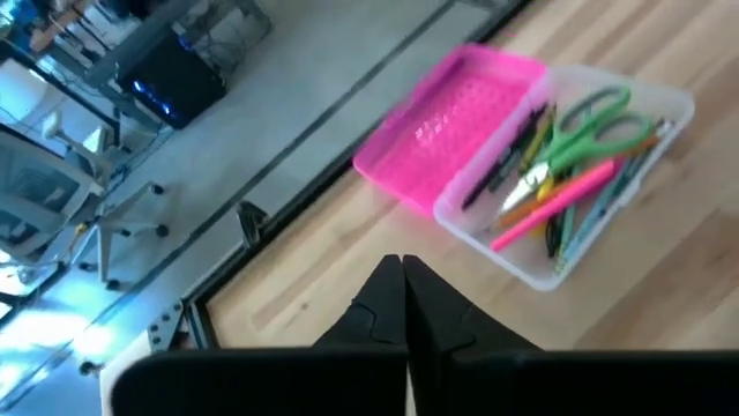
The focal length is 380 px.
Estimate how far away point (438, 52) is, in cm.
192.3
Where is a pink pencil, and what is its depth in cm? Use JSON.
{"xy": [598, 173], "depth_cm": 32.4}
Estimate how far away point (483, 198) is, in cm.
39.3
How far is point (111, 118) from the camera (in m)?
3.11
